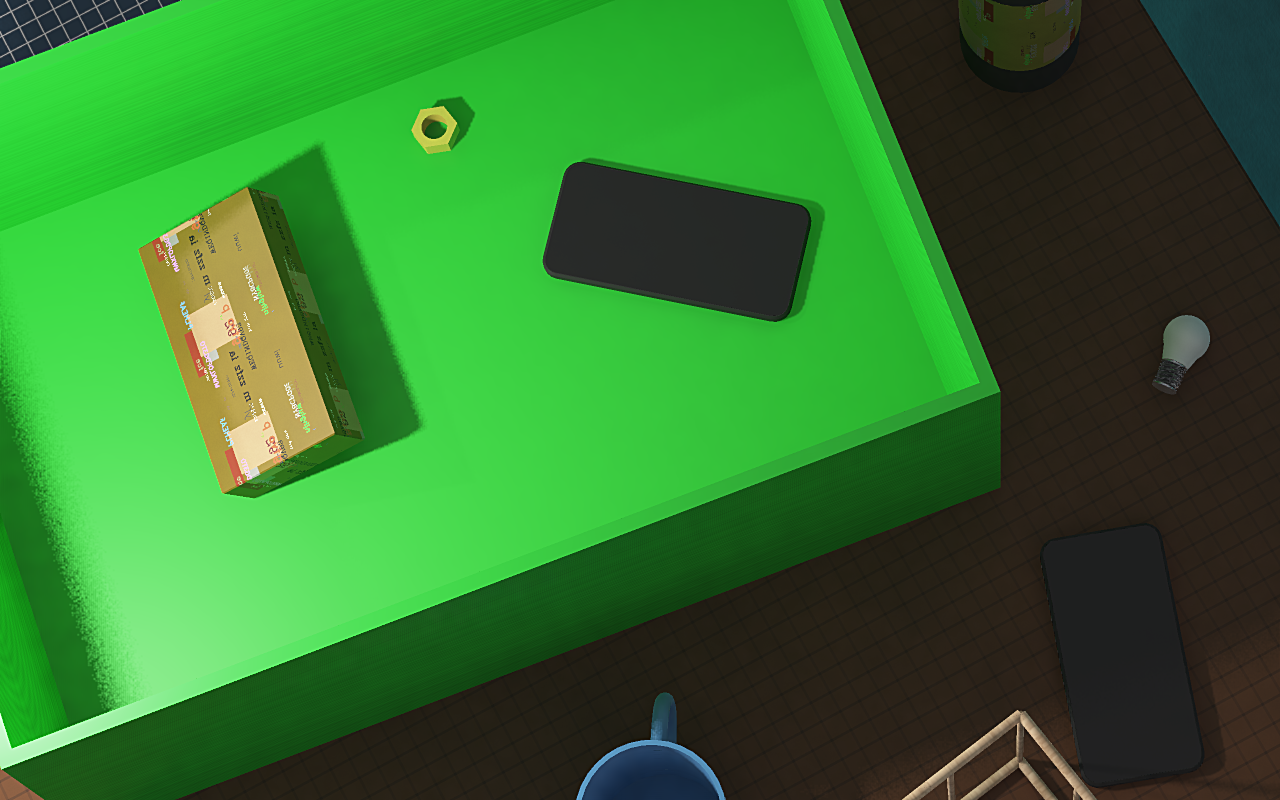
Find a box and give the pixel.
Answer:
(250,343)

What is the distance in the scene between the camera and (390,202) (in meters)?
2.469

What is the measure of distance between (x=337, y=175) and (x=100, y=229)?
156 mm

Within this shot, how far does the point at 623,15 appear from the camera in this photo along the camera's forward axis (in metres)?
2.489

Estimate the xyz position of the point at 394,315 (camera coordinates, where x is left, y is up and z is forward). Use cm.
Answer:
(15.6, 5.4, 244.8)

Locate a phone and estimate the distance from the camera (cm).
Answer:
(677, 241), 243.6 cm

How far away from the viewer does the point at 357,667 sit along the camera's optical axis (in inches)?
88.12

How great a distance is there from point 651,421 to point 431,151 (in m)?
0.230

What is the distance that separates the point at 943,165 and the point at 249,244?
0.440m

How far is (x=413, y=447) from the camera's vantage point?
2424mm

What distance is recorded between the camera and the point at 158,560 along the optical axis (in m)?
2.419

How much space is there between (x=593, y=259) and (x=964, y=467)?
289 mm

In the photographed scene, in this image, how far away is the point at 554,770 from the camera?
236.4 cm

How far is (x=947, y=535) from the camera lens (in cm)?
238.1

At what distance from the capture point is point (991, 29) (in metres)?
2.359

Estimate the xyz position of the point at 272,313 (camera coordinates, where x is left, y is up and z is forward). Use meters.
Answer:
(0.227, 0.053, 2.389)
